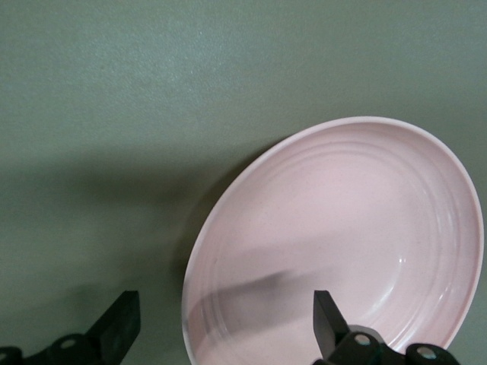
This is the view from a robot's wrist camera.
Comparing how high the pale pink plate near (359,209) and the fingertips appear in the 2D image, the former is higher.
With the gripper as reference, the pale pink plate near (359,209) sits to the right.
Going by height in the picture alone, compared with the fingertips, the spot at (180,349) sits lower.
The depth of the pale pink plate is 7.5 inches.
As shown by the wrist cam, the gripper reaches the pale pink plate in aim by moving up.
